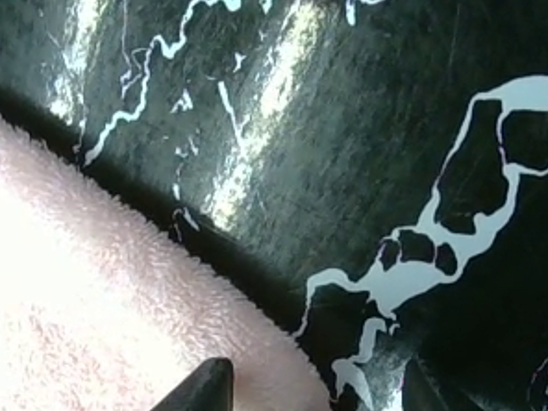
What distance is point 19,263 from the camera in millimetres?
186

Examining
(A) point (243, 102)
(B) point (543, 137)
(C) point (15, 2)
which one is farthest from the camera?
(C) point (15, 2)

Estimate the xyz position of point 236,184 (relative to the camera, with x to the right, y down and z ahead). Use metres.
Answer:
(-0.008, -0.004, 0.160)

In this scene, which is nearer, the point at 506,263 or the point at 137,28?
the point at 506,263

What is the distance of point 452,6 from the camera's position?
0.433ft

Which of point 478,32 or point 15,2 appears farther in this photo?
point 15,2

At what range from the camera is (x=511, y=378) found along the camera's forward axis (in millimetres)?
142

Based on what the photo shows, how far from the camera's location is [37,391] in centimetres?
19.5

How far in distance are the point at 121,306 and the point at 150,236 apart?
18mm

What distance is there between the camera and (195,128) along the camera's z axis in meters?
0.162

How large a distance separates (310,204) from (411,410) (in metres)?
0.048

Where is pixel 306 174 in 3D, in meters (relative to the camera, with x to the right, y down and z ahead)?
(0.007, -0.006, 0.152)

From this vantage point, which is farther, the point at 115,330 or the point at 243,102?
the point at 115,330

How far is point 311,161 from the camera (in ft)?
0.496

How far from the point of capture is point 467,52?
0.132 meters

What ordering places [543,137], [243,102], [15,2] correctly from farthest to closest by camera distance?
[15,2] → [243,102] → [543,137]

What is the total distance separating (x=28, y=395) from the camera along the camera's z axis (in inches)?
7.75

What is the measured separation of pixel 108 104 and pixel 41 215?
32mm

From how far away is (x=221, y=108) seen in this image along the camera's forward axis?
158 mm

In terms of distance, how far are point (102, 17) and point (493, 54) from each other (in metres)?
0.085

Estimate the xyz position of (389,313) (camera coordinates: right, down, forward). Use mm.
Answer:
(24, 23, 151)

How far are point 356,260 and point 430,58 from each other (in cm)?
4.3
